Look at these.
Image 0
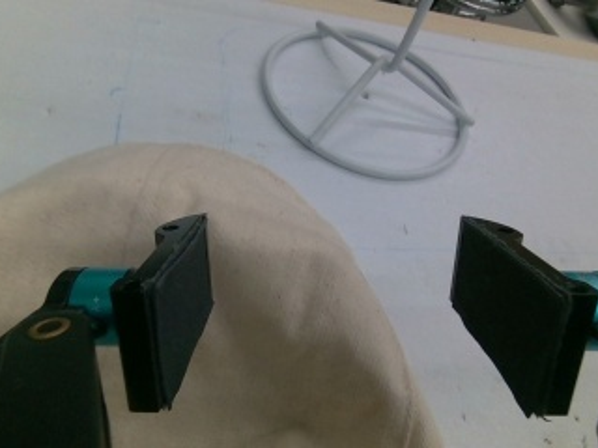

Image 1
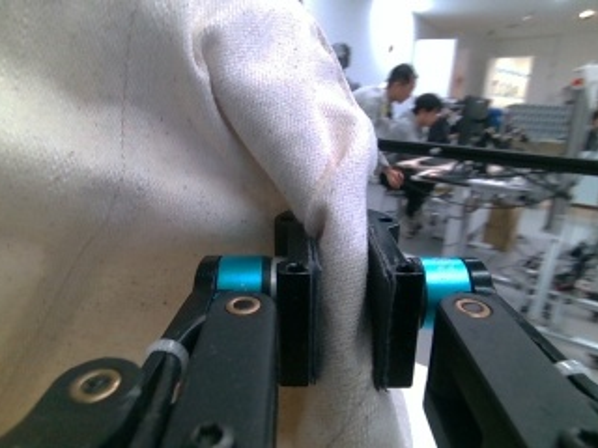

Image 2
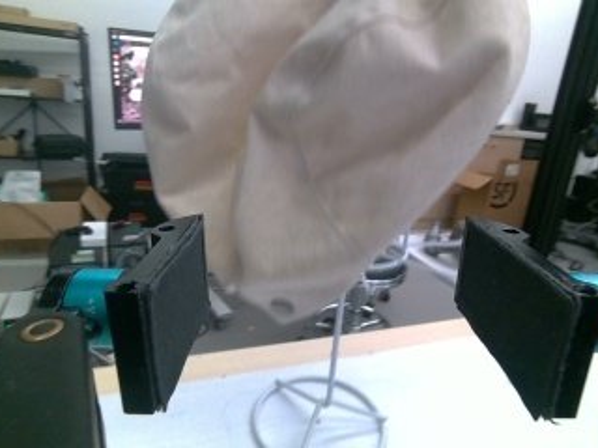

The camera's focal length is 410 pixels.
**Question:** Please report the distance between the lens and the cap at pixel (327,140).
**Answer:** It's 6.9 inches away.

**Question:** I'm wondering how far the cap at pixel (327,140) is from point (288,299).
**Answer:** Roughly 3.2 inches in a straight line.

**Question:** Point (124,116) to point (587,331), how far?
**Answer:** Just about 68.3 inches.

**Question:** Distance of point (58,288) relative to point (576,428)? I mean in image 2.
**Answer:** Looks like 21.7 inches.

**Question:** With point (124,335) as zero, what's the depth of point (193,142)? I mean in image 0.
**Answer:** Point (193,142) is 5.5 inches farther back.

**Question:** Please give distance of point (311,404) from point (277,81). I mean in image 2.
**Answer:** Best guess: 14.7 inches.

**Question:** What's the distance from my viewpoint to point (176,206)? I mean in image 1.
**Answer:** 5.0 inches or so.

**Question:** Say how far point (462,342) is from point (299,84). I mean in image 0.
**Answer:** I get 6.9 inches.

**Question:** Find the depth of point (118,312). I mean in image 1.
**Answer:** Around 5.4 inches.

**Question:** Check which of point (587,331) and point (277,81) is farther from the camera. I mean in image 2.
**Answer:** Point (277,81), it's more distant.

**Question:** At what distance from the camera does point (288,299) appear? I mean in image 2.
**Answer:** Approximately 8.0 inches.

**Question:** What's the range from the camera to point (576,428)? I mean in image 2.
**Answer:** Roughly 17.6 inches from the viewpoint.

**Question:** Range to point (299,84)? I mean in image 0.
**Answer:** About 10.1 inches from the camera.

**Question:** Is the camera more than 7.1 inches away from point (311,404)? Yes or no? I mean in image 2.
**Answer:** yes

